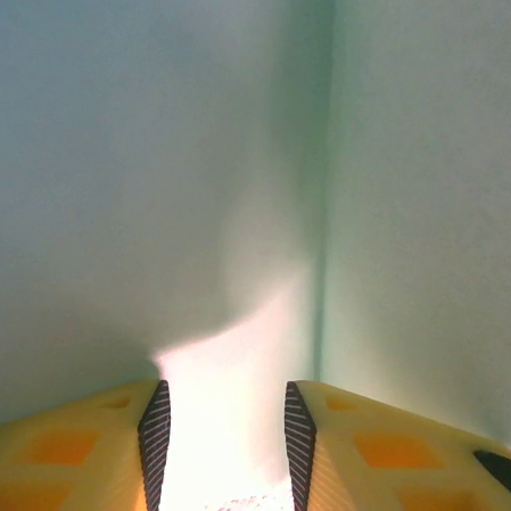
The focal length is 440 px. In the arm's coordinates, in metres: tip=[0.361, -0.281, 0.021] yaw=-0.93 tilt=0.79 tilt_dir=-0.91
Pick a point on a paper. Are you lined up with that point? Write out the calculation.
Paper: at (84, 170)
Spot straight below the gripper: (200, 379)
Gap right in the picture ≈ -0.019 m
Gap up in the picture ≈ 0.052 m
Picture right, in the arm's axes = (cos(yaw), sin(yaw)) = (cos(-0.93), sin(-0.93)) = (0.598, -0.802)
Picture up, in the arm's axes = (-sin(yaw), cos(yaw)) = (0.802, 0.598)
Move = gap right × picture right + gap up × picture up = -0.019 × (0.598, -0.802) + 0.052 × (0.802, 0.598) = (0.030, 0.046) m
Goal = tip + move = (0.361, -0.281) + (0.030, 0.046) = (0.391, -0.235) m
Length of the move = √(0.030² + 0.046²) = 0.055 m
Lined up (within 0.02 m)? 0.055 ≥ 0.02, so no
